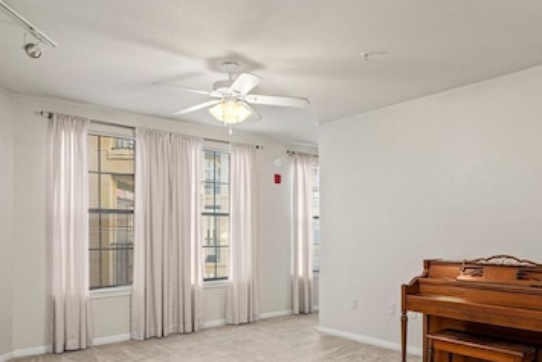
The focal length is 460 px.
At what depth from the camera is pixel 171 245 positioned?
562 cm

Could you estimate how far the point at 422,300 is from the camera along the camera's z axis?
12.2 ft

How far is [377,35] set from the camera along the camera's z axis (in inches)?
133

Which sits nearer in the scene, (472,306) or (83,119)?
(472,306)

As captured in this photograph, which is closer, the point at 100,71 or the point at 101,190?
the point at 100,71

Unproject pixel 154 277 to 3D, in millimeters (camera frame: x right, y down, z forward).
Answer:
(-1357, 1145, 5440)

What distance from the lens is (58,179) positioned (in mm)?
5036

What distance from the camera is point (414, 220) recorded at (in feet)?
15.5

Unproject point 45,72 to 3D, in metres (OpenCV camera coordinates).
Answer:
(-1.96, -0.92, 4.30)

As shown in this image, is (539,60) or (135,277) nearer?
(539,60)

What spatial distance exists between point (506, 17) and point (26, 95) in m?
4.47

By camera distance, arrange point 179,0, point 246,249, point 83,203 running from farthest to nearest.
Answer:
point 246,249
point 83,203
point 179,0

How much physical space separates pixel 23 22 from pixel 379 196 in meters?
3.58

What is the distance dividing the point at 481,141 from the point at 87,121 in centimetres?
410

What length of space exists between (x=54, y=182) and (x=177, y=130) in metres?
1.60

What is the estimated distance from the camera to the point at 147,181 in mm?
5570

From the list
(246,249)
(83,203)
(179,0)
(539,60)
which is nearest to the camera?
(179,0)

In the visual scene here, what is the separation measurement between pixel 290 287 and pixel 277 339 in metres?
1.70

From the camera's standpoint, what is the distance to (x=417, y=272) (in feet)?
15.1

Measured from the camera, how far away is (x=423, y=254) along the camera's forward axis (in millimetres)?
4582

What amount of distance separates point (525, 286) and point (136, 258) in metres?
4.05

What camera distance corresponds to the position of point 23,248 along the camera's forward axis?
15.9 feet

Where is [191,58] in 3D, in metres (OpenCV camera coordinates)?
(-0.62, -0.96, 3.87)
